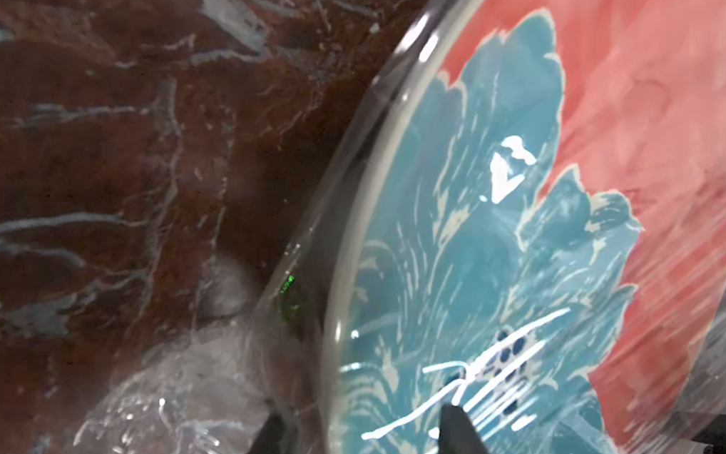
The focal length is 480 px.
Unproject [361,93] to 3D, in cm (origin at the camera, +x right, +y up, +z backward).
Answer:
(0.0, 3.1, -11.6)

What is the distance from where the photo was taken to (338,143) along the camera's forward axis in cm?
11.7

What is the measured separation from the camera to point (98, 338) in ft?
0.335

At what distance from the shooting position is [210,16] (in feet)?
0.299

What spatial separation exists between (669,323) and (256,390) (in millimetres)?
182

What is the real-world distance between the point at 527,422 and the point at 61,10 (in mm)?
178

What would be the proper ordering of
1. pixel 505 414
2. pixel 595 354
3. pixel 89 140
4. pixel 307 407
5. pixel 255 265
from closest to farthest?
pixel 89 140 < pixel 255 265 < pixel 307 407 < pixel 505 414 < pixel 595 354

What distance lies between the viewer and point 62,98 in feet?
0.273

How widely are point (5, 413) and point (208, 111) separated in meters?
0.066

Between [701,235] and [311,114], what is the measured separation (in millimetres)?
179

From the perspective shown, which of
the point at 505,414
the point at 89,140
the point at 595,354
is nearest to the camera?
the point at 89,140

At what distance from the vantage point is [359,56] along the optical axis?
11.2 cm

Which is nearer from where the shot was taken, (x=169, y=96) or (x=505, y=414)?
(x=169, y=96)

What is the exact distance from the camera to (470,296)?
0.137 m

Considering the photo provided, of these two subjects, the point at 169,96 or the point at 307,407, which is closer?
the point at 169,96

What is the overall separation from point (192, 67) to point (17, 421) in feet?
0.240

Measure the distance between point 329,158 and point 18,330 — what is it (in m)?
0.070

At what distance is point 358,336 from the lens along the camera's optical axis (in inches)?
4.28

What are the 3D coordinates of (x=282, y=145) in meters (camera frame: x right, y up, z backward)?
(-0.018, 0.018, -0.109)

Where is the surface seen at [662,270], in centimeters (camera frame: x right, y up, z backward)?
(12.2, -1.5, -19.7)

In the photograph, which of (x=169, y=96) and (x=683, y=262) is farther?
(x=683, y=262)

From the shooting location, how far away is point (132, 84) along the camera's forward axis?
0.088m

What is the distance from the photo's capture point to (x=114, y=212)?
9.5cm
